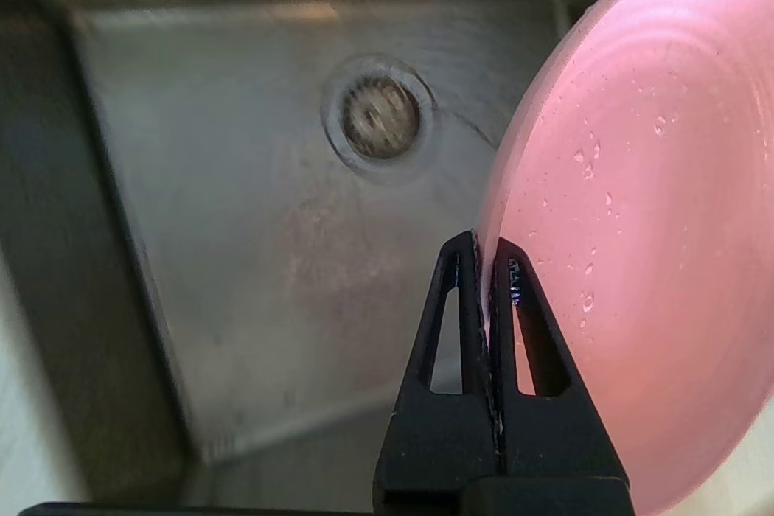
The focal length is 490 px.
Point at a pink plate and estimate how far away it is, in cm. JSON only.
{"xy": [664, 243], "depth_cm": 19.3}
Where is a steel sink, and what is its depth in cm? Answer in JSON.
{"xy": [267, 243], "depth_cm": 44.1}
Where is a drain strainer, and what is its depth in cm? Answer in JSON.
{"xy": [381, 117], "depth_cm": 48.6}
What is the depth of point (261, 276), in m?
0.439
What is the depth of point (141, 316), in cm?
37.8
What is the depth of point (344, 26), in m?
0.470
